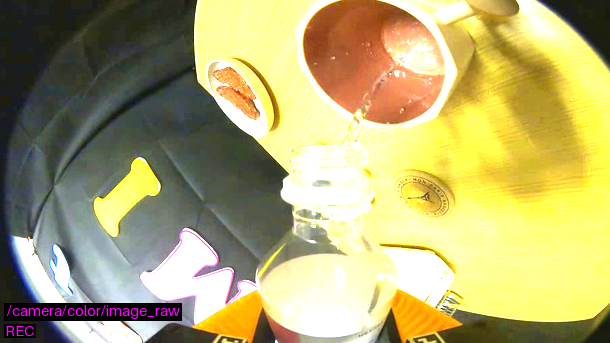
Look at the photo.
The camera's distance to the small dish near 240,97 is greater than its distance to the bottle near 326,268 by 33.7 centimeters.
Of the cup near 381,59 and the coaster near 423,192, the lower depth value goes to the cup.
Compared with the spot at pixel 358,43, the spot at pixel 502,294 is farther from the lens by 14.5 centimeters.
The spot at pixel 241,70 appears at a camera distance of 32.6 centimeters.
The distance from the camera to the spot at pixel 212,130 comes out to 70.1 centimeters.
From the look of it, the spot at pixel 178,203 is 60.2 centimeters from the camera.
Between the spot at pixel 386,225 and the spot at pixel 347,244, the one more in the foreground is the spot at pixel 347,244.
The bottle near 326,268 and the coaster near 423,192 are 26.9 centimeters apart.
